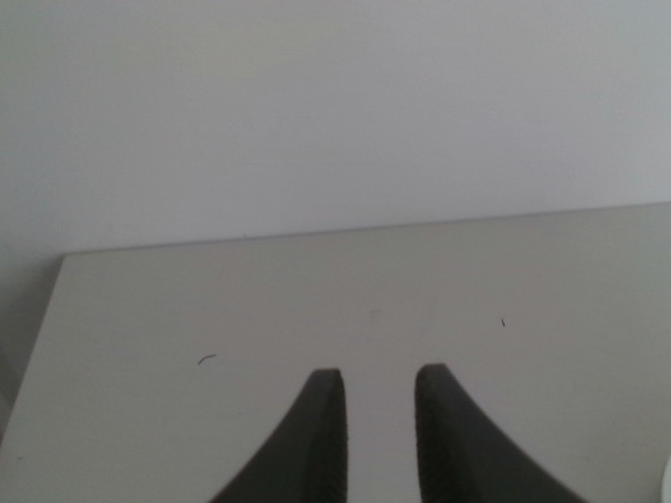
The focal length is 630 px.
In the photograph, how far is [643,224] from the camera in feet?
2.21

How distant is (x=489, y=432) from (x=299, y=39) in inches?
19.44

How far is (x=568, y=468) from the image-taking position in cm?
45.6

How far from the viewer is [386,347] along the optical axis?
0.55m

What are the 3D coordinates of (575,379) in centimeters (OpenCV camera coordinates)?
(20.1, 10.7, 52.3)

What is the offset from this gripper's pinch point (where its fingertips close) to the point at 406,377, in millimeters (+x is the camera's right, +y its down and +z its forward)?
(49, 74, 404)

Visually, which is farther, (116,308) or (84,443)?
(116,308)

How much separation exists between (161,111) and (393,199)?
23.4 cm

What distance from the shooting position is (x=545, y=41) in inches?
21.43

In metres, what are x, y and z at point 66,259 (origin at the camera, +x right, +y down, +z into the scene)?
(-0.270, 0.008, 0.654)

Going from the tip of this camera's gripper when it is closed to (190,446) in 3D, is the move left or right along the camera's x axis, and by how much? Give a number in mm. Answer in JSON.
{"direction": "left", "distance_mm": 117}

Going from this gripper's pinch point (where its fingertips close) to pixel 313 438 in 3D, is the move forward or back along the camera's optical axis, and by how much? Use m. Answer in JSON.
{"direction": "back", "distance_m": 0.030}

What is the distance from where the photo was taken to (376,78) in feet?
1.83

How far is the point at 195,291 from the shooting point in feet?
2.00

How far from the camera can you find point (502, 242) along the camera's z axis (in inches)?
25.86

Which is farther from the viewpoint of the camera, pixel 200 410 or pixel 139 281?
pixel 139 281

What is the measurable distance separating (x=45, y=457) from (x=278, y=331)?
0.658ft

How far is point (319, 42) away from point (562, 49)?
21.3 centimetres

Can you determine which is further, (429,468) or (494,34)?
(494,34)

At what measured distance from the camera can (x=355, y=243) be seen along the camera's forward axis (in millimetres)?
658

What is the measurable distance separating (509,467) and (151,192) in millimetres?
577

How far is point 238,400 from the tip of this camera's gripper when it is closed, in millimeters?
409

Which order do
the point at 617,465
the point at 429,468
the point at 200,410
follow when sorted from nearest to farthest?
the point at 429,468
the point at 617,465
the point at 200,410

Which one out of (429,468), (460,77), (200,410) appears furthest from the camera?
(460,77)

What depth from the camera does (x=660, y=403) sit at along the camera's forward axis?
1.645 feet

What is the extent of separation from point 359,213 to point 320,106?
125mm

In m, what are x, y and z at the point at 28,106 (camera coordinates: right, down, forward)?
(-0.259, -0.123, 0.553)
